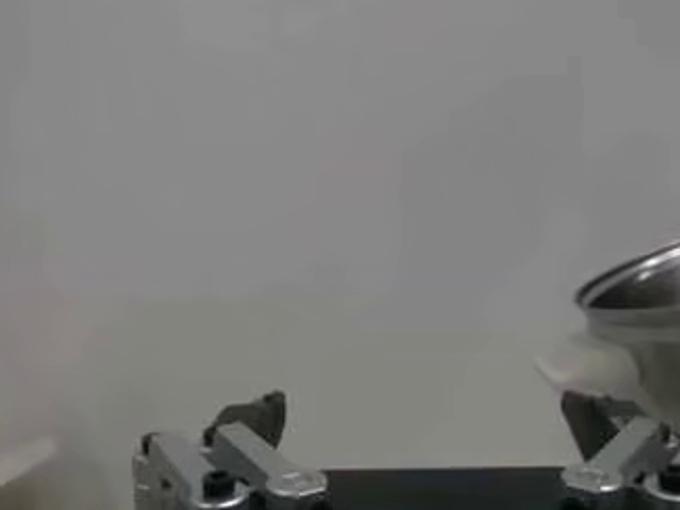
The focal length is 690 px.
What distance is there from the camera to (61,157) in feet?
2.541

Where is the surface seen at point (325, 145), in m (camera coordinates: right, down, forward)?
(-0.014, -0.115, 0.728)

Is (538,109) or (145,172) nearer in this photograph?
(538,109)

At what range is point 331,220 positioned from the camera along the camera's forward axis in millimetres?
730

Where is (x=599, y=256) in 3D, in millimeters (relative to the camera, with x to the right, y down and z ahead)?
(266, 1, 691)

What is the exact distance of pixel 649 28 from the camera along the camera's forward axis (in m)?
0.673

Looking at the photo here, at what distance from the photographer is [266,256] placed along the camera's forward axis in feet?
2.437

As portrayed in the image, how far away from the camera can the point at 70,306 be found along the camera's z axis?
30.69 inches

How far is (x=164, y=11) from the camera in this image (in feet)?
2.459

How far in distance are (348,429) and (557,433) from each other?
21.9 cm

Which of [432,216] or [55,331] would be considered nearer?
[432,216]

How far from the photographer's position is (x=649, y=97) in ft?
2.218

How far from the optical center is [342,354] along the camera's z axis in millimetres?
735

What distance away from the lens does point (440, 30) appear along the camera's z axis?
2.313 ft

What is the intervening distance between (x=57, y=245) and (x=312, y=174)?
0.296 meters

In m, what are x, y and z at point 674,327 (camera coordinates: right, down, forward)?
(0.166, 0.036, 0.332)

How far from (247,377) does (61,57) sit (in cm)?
40.4

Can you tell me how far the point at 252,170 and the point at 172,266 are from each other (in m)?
0.136

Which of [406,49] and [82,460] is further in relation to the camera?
[82,460]

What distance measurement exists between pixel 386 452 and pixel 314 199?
27.8 cm

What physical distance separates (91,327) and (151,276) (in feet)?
0.294
